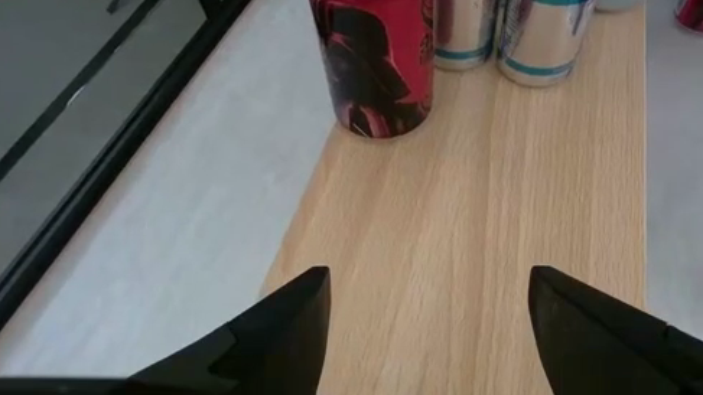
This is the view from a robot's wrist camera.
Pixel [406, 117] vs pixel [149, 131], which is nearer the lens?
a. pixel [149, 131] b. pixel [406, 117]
b
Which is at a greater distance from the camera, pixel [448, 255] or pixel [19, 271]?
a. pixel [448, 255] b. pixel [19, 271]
b
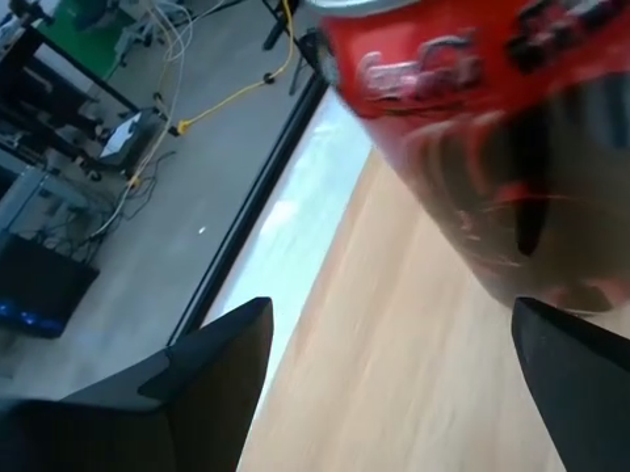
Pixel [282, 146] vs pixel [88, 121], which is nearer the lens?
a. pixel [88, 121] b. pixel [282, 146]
b
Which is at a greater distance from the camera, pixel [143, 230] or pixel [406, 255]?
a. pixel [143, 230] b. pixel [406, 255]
a
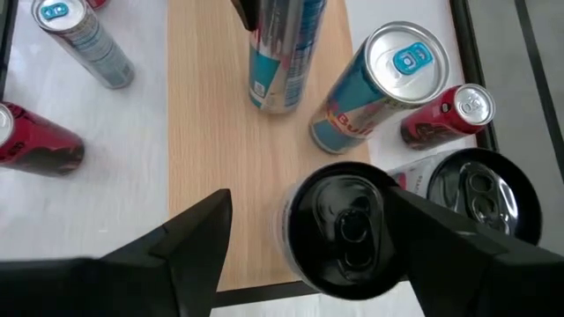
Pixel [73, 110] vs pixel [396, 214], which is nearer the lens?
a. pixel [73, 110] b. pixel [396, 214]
b
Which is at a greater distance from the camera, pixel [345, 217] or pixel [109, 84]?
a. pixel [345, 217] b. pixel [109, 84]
b
